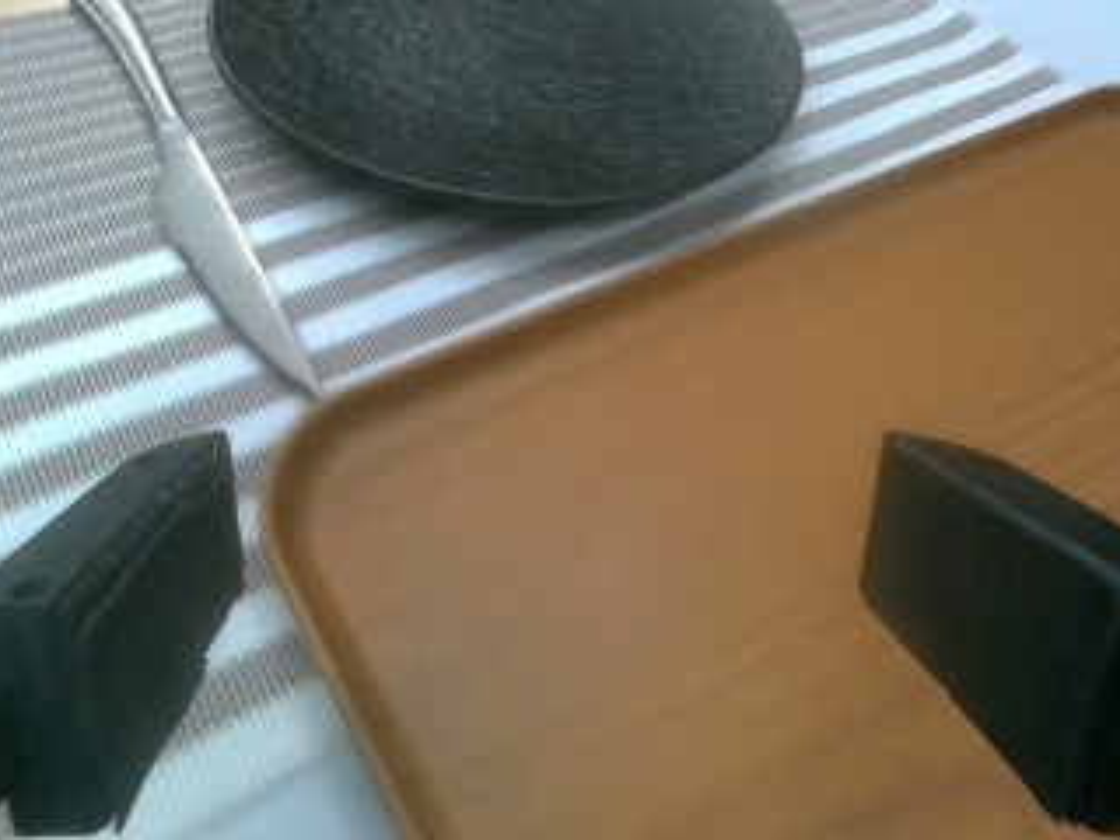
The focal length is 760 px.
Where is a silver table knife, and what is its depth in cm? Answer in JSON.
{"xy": [194, 218], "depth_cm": 22.7}
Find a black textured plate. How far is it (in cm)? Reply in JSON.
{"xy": [561, 103], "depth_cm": 26.0}
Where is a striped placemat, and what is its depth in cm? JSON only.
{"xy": [29, 351], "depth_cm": 19.6}
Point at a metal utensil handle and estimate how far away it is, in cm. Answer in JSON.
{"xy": [148, 75], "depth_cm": 26.2}
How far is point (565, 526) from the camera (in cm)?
17.8
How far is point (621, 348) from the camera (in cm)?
20.9
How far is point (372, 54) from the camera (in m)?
0.266
